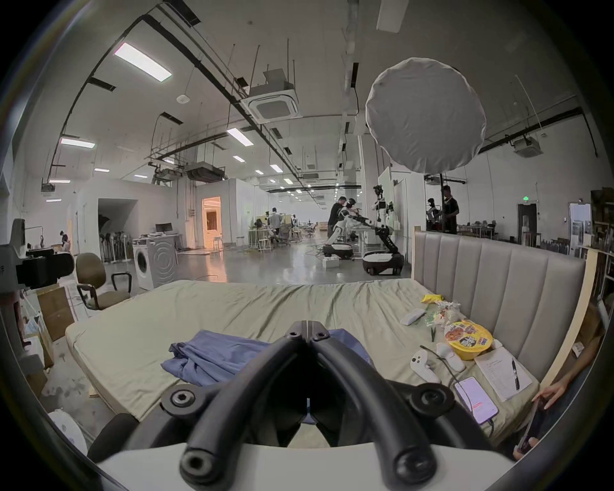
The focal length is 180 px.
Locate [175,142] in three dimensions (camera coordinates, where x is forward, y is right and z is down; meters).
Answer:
(5.609, -5.661, -4.458)

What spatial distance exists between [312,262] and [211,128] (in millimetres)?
6317

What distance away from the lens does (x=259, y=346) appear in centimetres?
56.8

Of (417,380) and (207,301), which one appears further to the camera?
(207,301)

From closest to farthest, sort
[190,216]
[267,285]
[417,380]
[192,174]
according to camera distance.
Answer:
[417,380], [267,285], [192,174], [190,216]

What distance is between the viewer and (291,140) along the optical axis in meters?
7.334

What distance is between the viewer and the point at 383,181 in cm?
405.4

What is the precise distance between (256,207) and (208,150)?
11.024 feet

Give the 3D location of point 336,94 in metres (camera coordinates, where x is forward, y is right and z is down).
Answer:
(4.451, 0.936, -4.849)

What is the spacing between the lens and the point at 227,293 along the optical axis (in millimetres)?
1091

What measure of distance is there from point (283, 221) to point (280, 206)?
924 mm

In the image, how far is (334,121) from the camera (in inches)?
236.78

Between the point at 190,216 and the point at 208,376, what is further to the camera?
the point at 190,216

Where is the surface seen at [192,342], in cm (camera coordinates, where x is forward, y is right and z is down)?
(53.7, -43.8, 36.9)

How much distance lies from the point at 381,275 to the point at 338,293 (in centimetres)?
207.6

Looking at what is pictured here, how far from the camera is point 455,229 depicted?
3.234 metres

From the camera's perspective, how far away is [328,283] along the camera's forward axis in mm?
2797

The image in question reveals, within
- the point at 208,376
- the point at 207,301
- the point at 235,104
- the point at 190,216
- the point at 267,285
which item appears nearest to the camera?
the point at 208,376

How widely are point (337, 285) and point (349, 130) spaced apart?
23.554ft

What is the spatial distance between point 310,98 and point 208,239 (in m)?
6.871

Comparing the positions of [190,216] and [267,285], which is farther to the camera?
[190,216]

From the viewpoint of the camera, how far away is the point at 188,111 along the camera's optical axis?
427.6 cm

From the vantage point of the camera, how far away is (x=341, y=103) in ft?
16.109
